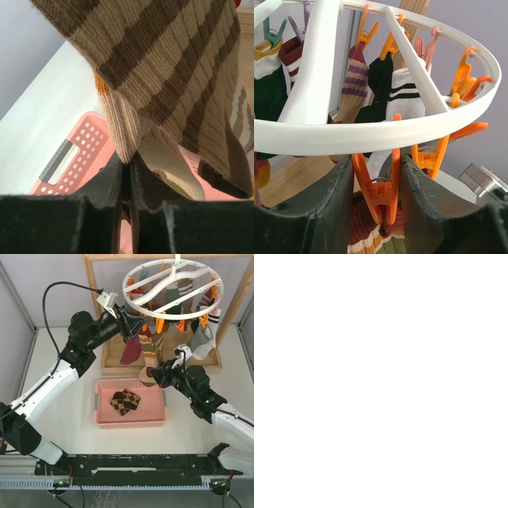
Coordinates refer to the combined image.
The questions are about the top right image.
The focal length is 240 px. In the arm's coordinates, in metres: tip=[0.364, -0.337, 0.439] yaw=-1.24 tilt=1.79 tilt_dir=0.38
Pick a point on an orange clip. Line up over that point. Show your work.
Orange clip: pixel (378, 192)
Spot straight below the gripper: (364, 201)
Offset right in the image ~ 0.004 m
Offset up in the image ~ -0.012 m, ignoring height (the point only appears above the landing spot because of the viewpoint)
Image right, in the arm's axes = (cos(yaw), sin(yaw)) = (cos(-1.24), sin(-1.24)) = (0.325, -0.946)
Image up, in the arm's axes = (-sin(yaw), cos(yaw)) = (0.946, 0.325)
Move = offset right * image right + offset up * image up = 0.004 * (0.325, -0.946) + (-0.012) * (0.946, 0.325) = (-0.010, -0.008) m
Target = tip + move = (0.364, -0.337) + (-0.010, -0.008) = (0.354, -0.345) m
Length of the move = sqrt((-0.010)**2 + (-0.008)**2) = 0.013 m
Lined up to begin with (within 0.02 m)? 0.013 < 0.02, so yes
